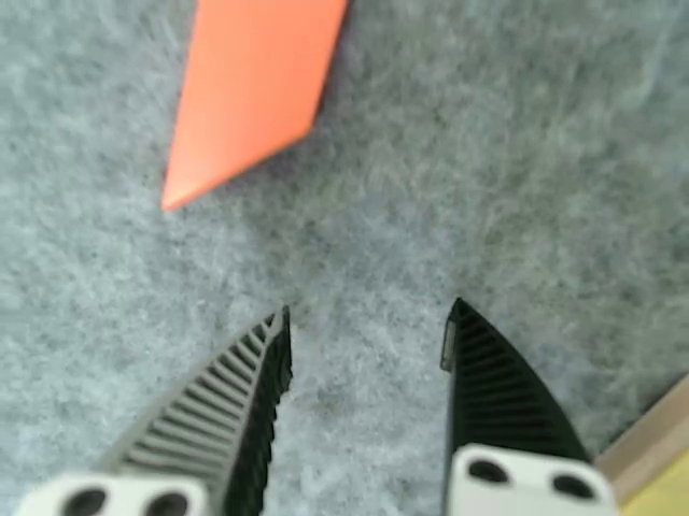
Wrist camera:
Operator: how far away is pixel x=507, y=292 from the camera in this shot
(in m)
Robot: 0.124 m.
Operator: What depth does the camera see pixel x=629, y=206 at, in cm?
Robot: 11.6 cm.
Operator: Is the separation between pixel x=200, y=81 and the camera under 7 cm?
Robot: No.
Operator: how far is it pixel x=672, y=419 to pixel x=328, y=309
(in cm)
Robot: 9.9 cm.
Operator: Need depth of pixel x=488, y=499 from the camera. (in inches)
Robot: 2.6 in.
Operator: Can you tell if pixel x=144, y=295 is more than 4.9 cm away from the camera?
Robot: Yes.
